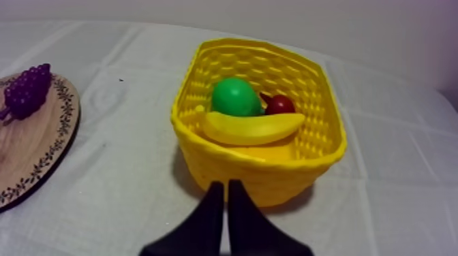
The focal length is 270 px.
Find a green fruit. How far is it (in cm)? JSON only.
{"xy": [236, 101], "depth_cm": 35.5}
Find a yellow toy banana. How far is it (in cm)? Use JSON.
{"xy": [251, 131], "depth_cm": 35.2}
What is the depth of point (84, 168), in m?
0.293
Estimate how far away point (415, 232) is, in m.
0.301
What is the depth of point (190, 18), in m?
0.607
